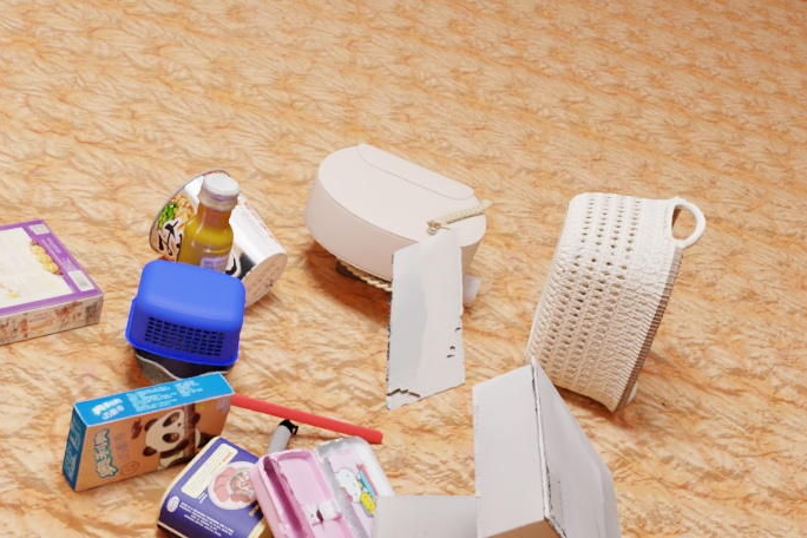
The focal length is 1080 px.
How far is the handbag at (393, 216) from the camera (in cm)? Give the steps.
Endpoints: (310, 193), (477, 249)
Actual size ≈ 21.1 cm
Apparent size = sqrt((477 - 310)^2 + (249 - 193)^2) = 176 px
Depth = focal length * actual size / apparent size = 1080 * 21.1 / 176 = 129.5 cm
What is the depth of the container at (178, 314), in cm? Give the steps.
Endpoints: (131, 302), (242, 326)
Actual size ≈ 11.3 cm
Apparent size = sqrt((242 - 131)^2 + (326 - 302)^2) = 114 px
Depth = focal length * actual size / apparent size = 1080 * 11.3 / 114 = 107.1 cm
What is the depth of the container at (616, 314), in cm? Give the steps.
Endpoints: (675, 197), (589, 399)
Actual size ≈ 25.2 cm
Apparent size = sqrt((675 - 589)^2 + (399 - 197)^2) = 220 px
Depth = focal length * actual size / apparent size = 1080 * 25.2 / 220 = 123.7 cm
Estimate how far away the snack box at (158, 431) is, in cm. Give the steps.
Endpoints: (65, 449), (229, 412)
Actual size ≈ 15.5 cm
Apparent size = sqrt((229 - 65)^2 + (449 - 412)^2) = 168 px
Depth = focal length * actual size / apparent size = 1080 * 15.5 / 168 = 99.6 cm
